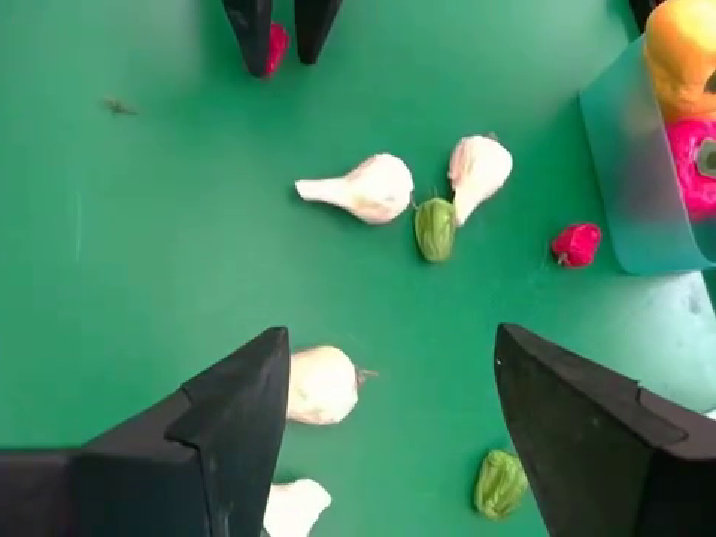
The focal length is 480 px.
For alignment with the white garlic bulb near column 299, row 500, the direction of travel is left.
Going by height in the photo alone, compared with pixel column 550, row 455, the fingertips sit higher.
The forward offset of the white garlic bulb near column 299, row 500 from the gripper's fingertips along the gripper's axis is 8.9 cm.
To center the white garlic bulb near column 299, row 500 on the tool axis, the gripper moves 3.3 cm to the left and 13.9 cm down.
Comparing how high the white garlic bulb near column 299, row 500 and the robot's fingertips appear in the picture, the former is lower.
